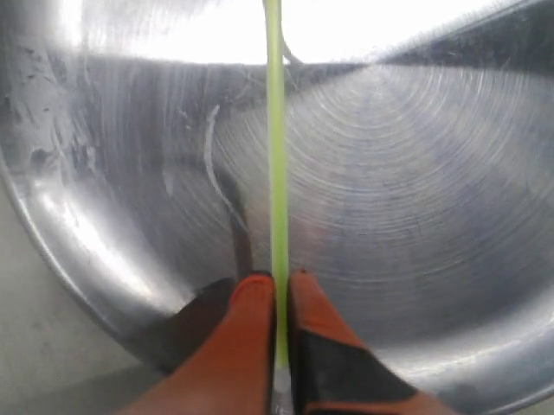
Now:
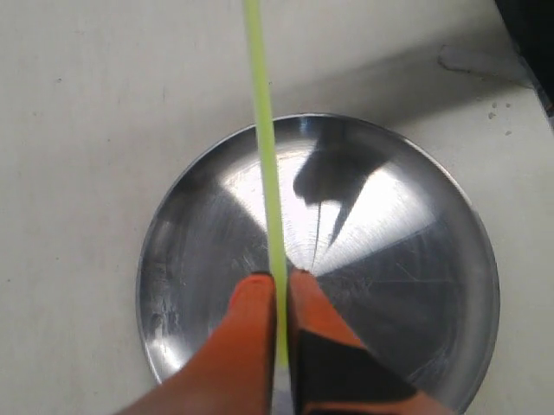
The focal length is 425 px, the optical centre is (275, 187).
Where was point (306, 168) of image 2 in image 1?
out of view
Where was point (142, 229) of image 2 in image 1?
out of view
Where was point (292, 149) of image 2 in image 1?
out of view
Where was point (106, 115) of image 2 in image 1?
out of view
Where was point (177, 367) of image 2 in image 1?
[106, 253]
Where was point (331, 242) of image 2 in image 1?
out of view
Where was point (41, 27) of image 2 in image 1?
out of view
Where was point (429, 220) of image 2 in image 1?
out of view
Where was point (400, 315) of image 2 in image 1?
out of view
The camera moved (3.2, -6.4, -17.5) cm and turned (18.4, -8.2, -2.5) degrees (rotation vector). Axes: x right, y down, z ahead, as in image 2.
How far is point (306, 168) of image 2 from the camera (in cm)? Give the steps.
In image 1: out of view, so can't triangulate
Estimated depth: about 34.1 cm
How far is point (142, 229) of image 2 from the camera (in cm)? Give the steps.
In image 1: out of view, so can't triangulate
Estimated depth: about 35.4 cm
